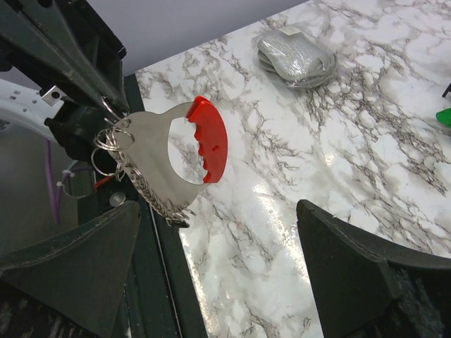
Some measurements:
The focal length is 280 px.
what depth is the red handle at
About 22.6 cm

how far left or right do the fingers have to go to be in line with the red handle
Left by 0.7 cm

